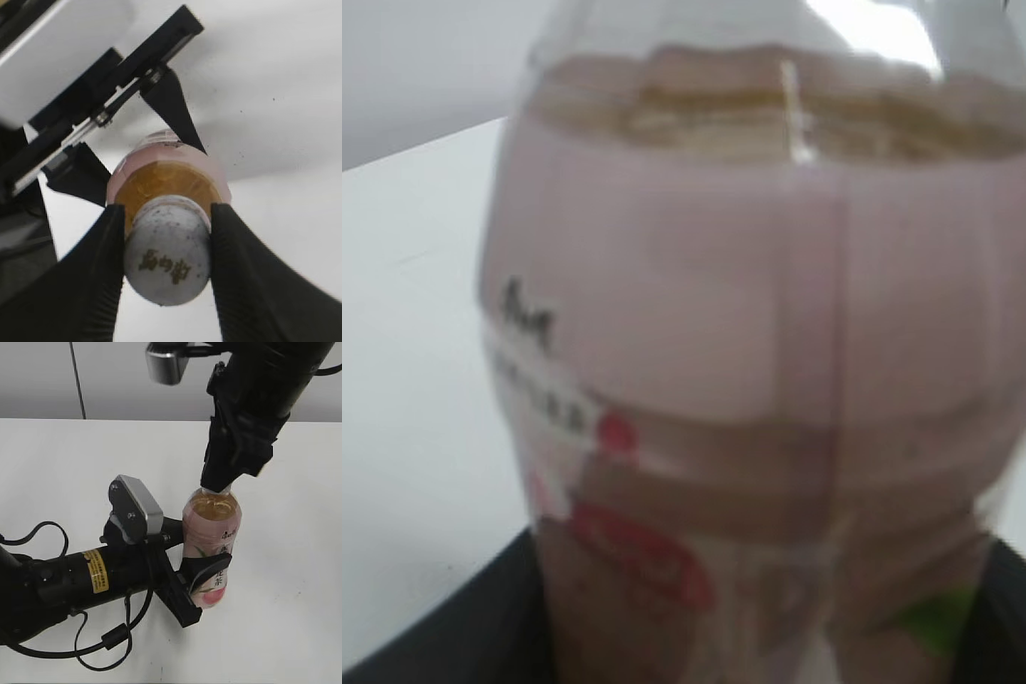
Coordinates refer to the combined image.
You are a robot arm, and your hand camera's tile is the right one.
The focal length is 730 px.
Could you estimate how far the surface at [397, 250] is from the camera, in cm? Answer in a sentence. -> In this image, the depth of the surface at [397, 250] is roughly 38.7 centimetres.
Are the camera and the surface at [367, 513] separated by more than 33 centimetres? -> No
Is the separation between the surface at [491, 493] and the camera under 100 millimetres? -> No
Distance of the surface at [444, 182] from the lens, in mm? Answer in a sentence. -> In camera coordinates, the surface at [444, 182] has a depth of 455 millimetres.
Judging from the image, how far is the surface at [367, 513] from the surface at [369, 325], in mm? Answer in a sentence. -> The surface at [367, 513] and the surface at [369, 325] sit about 111 millimetres from each other.
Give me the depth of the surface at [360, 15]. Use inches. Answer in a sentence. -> The range from the camera to the surface at [360, 15] is 18.9 inches.
